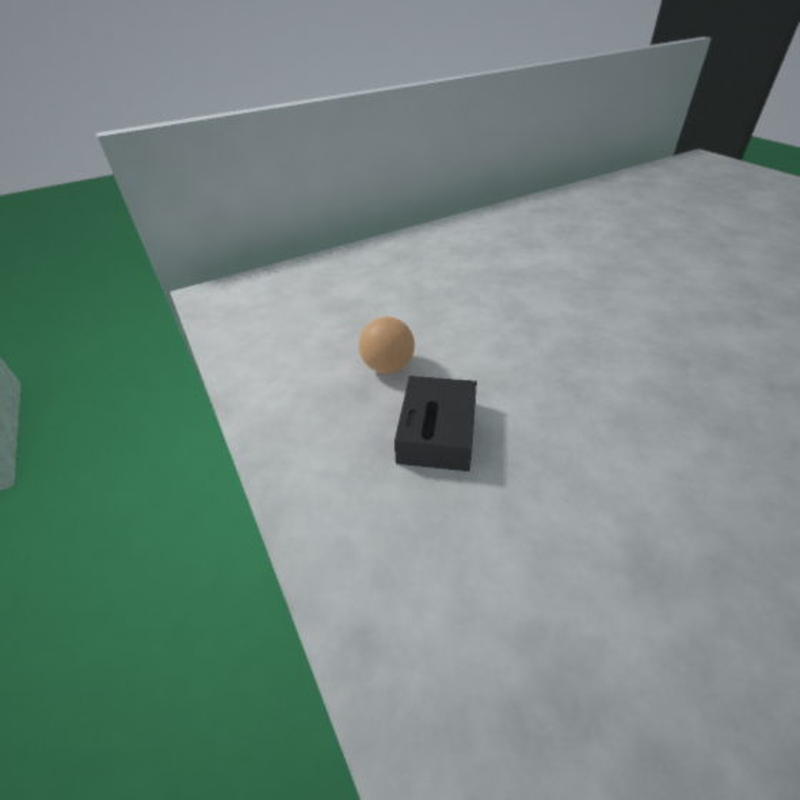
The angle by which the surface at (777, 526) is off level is 0°.
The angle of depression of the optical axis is 43°.
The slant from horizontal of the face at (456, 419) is 0°.
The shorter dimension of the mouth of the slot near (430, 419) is 1.2cm.
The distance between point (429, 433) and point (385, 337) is 11.6cm.
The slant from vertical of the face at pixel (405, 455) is 0°.
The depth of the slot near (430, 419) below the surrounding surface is 2.2cm.
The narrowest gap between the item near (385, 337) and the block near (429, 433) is 2.8cm.
